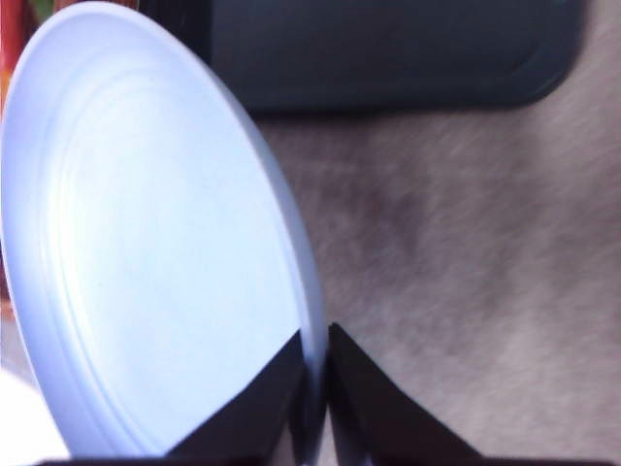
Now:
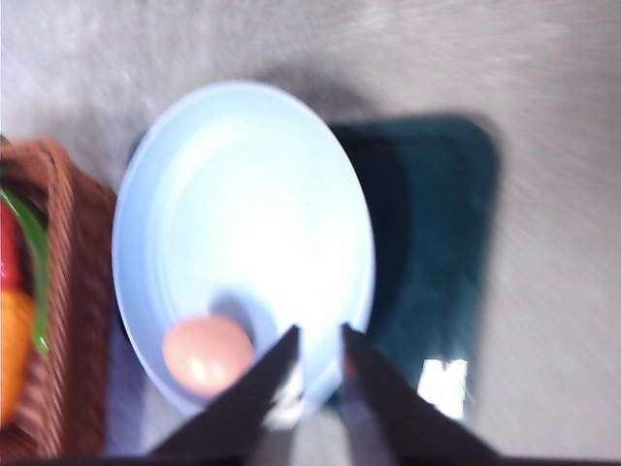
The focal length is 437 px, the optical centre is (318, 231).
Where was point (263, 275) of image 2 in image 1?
out of view
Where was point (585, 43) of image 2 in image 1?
out of view
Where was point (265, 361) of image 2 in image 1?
on the gripper
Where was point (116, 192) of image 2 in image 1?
out of view
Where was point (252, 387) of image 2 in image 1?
on the gripper
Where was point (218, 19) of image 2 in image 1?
out of view
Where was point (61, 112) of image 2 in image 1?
out of view
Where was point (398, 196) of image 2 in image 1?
out of view
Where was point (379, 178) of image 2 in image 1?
out of view
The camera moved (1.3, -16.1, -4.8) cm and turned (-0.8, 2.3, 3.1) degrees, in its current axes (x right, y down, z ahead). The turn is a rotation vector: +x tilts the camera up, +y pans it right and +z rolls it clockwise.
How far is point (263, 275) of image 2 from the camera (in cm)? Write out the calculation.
Match in image 1: out of view, so can't triangulate
Estimated depth ≈ 26.9 cm
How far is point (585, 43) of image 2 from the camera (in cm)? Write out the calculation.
Match in image 1: out of view, so can't triangulate
Estimated depth ≈ 18.6 cm
